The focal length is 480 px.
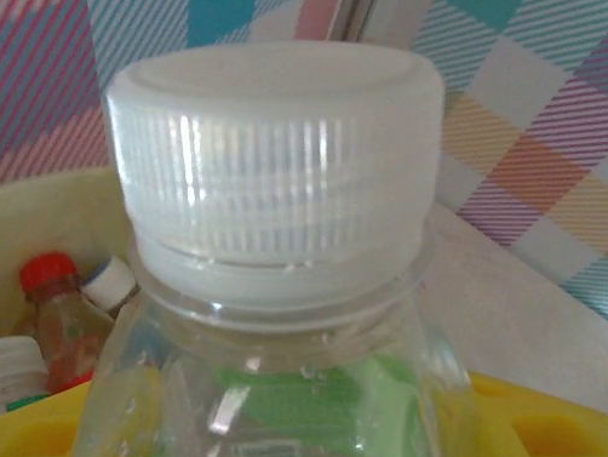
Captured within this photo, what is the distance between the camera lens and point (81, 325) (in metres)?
0.284

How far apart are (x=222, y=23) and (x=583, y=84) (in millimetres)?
388

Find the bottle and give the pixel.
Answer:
(276, 432)

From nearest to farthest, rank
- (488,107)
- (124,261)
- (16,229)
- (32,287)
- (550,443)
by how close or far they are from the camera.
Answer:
1. (550,443)
2. (16,229)
3. (32,287)
4. (124,261)
5. (488,107)

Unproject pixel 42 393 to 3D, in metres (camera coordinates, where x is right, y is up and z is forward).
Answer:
(-0.113, -0.072, 0.204)

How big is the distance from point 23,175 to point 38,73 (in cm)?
7.7

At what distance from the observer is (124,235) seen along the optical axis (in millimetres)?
292

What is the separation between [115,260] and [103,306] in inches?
1.16

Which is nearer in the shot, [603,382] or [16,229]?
[16,229]

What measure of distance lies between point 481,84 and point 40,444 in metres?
0.601

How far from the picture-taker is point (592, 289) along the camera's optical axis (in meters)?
0.656

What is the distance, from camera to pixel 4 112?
26.7 cm

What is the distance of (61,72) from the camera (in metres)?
0.284

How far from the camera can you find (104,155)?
0.374 metres

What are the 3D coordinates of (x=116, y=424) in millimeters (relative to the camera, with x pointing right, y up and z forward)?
(-28, -29, 70)

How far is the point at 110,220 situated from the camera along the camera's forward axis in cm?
28.0

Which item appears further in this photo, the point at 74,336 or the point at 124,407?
the point at 74,336

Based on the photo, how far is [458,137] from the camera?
0.635m
